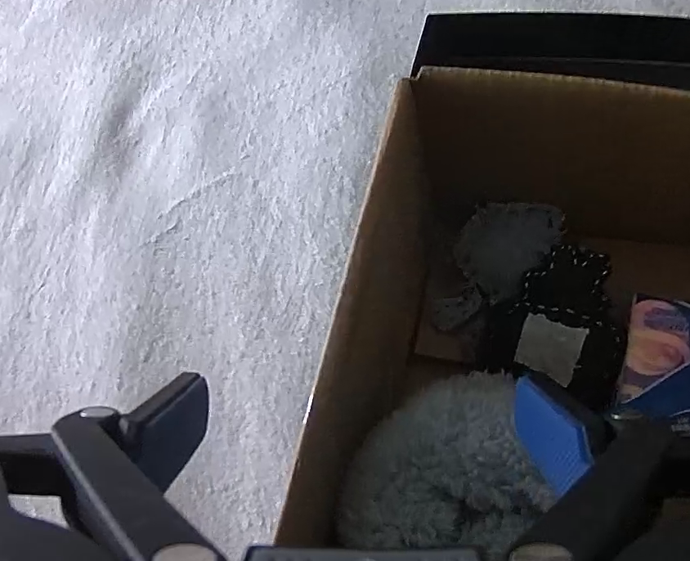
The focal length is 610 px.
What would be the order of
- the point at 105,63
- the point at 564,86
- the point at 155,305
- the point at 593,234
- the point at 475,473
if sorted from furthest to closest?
the point at 105,63
the point at 155,305
the point at 593,234
the point at 564,86
the point at 475,473

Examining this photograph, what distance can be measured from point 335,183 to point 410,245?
10.7 cm

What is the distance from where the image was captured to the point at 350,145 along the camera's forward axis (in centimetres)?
33.7

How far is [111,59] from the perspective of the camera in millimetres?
459

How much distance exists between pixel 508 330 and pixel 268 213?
0.521 feet

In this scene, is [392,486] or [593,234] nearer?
[392,486]

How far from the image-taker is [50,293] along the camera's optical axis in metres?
0.36

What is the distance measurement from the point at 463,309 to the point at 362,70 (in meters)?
0.19

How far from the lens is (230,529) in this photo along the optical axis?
255mm

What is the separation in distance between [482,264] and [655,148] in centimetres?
8.5

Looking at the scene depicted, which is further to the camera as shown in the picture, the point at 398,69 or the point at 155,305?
the point at 398,69

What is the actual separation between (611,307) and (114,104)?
37.8 cm

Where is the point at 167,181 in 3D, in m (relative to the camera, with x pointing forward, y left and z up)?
(0.370, 0.113, 0.062)

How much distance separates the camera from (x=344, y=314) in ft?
0.57

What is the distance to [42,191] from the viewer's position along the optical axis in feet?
1.33

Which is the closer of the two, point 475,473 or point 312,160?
point 475,473

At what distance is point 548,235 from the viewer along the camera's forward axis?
9.46 inches

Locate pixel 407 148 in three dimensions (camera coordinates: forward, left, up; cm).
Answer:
(21.7, -2.3, 4.8)

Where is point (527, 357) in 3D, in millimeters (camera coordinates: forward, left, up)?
(219, -68, -29)

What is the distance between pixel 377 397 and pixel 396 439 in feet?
0.13

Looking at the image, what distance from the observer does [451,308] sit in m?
0.25

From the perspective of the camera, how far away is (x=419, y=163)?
9.11 inches

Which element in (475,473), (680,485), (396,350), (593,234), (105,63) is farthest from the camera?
(105,63)
